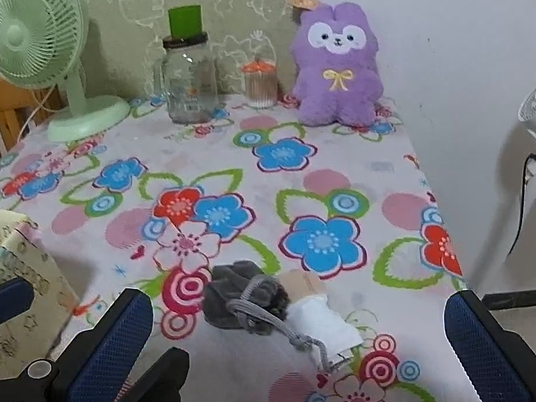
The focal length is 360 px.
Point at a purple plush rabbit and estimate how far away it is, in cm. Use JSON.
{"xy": [334, 48], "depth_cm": 50.7}
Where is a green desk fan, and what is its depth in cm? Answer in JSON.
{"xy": [33, 9], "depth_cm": 35.8}
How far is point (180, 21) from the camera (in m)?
0.470
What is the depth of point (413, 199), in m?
0.382
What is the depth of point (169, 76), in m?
0.507
